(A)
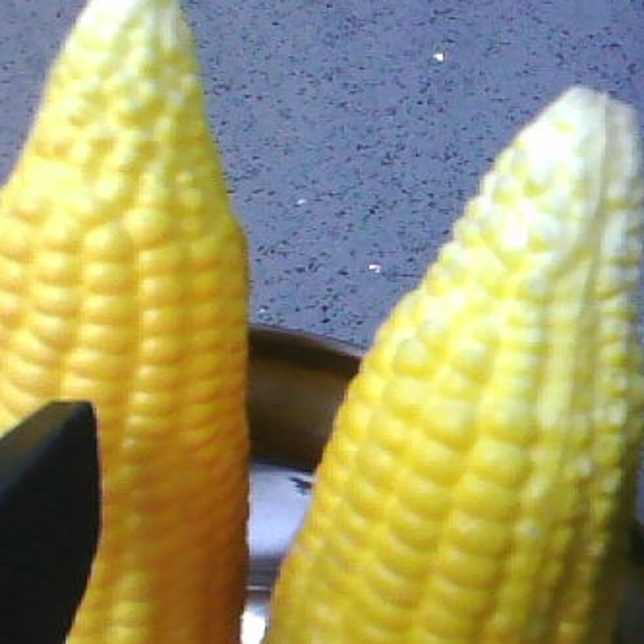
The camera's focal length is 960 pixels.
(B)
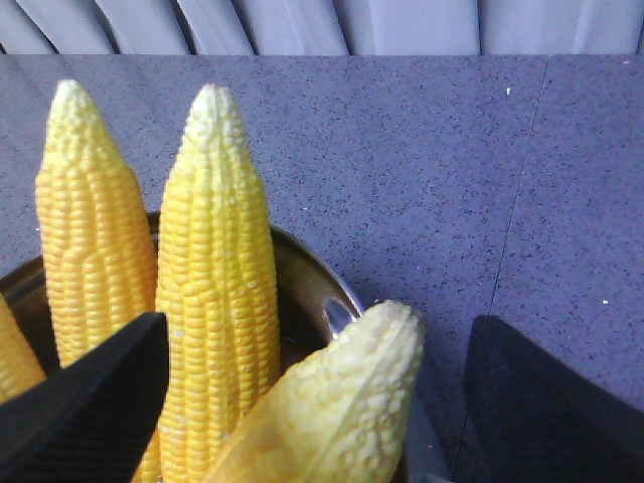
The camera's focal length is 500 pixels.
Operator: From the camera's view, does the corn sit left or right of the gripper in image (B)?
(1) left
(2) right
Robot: (1) left
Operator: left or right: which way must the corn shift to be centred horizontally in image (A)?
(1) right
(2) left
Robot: (1) right
